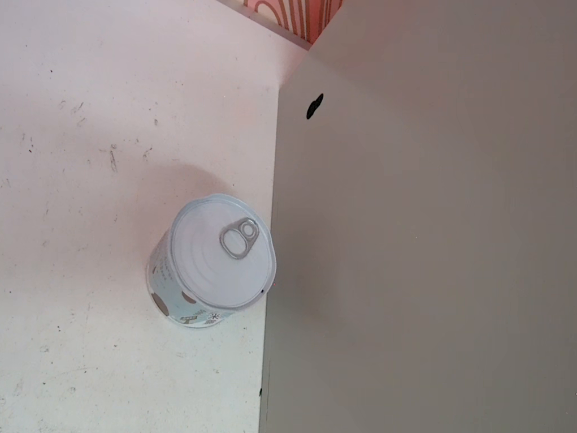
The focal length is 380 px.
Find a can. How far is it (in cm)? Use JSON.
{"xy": [209, 270], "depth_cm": 23.8}
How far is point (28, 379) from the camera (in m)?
0.227
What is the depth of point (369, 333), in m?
0.206
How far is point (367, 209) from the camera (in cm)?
23.1
